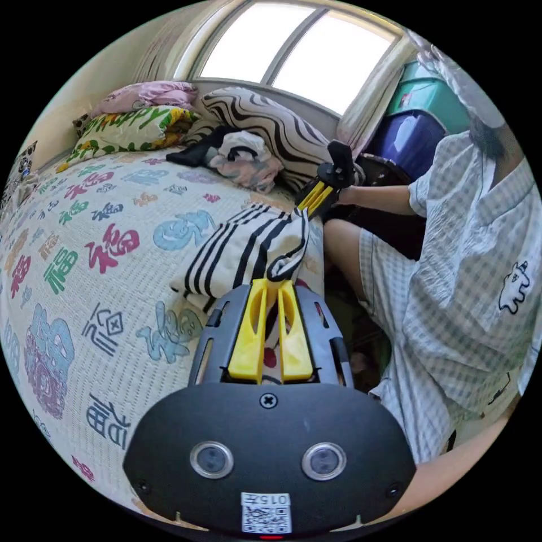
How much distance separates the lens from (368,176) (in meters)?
0.566

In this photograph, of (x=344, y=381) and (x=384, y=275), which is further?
(x=384, y=275)

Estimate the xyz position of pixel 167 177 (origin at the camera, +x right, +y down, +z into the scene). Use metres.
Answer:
(-0.362, -0.332, 0.399)

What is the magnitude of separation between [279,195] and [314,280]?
0.417 m

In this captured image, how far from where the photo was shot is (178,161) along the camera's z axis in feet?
1.597

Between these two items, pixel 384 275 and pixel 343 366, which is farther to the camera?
pixel 384 275

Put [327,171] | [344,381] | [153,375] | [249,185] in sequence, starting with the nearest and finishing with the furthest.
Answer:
[344,381]
[153,375]
[327,171]
[249,185]

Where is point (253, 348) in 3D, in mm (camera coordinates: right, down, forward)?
(-10, 34, 70)

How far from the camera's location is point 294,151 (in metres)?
0.509

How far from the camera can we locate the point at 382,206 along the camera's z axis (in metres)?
0.353

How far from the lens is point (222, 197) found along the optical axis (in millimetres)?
428

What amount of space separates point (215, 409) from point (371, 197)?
0.486 metres

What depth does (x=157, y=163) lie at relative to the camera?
1.481 ft

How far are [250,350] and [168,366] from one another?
0.562 ft

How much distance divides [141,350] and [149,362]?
19 mm

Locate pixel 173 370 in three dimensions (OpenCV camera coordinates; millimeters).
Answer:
(-128, 120, 156)

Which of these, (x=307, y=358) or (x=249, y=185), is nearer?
(x=307, y=358)

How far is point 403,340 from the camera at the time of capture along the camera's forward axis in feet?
0.844

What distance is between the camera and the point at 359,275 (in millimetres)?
439

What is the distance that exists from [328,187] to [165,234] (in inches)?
13.50

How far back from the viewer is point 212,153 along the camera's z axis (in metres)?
0.529

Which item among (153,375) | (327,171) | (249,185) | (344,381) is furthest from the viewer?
(249,185)

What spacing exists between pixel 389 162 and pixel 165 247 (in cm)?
79.8
